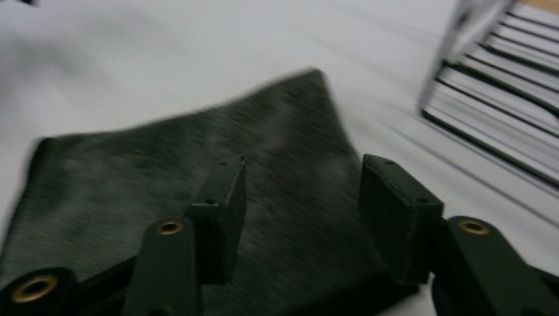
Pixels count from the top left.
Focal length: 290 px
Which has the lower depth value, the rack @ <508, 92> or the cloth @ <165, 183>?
cloth
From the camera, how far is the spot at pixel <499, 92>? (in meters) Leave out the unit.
0.220
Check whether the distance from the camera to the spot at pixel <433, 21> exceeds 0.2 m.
Yep.
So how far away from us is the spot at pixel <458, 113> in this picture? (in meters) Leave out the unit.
0.211
